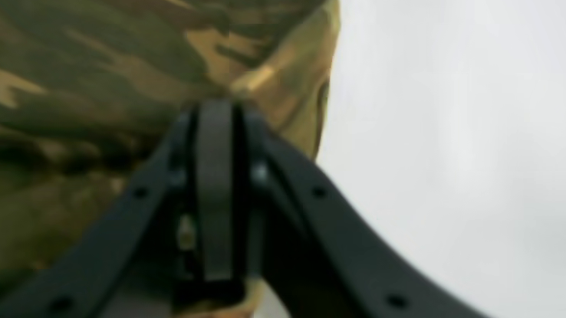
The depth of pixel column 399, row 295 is 2.5 inches.
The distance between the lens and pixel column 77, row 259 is 2.6 inches.
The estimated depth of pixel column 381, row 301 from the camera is 2.4 inches.
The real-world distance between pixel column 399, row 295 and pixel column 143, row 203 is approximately 1.9 inches.
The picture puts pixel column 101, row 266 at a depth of 2.5 inches.
